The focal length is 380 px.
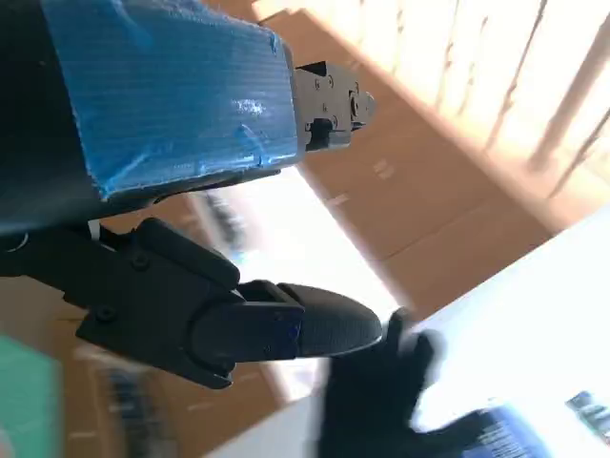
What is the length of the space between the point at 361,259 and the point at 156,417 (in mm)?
1242

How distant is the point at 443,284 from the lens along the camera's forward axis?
1.74 meters

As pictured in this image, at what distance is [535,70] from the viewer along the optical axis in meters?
2.29

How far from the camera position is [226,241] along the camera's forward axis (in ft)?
7.55

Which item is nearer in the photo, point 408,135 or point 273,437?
point 273,437

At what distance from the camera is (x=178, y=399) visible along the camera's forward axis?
1741 mm

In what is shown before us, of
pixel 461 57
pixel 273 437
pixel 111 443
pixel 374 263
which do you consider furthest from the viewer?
pixel 461 57

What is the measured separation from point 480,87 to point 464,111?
0.684 ft

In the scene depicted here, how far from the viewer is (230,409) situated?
65.39 inches

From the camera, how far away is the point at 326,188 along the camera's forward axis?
2203 millimetres

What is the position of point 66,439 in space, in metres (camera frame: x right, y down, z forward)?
(-0.872, 0.763, 1.358)

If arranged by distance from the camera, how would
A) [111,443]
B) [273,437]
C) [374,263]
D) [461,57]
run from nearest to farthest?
[273,437] < [111,443] < [374,263] < [461,57]

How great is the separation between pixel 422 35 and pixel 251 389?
3007mm

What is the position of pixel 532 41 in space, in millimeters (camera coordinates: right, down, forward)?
(1393, -1156, 2254)

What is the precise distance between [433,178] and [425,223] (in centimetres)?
29.3

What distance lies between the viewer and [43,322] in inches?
69.36

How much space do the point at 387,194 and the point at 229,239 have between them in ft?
3.25

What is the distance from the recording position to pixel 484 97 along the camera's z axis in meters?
2.68

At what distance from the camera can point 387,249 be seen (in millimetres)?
1901

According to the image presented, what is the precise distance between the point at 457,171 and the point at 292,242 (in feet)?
3.30

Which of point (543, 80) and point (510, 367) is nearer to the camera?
point (510, 367)

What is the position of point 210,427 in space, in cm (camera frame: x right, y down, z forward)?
(-41.2, 86.5, 163.5)

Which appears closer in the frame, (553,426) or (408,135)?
(553,426)
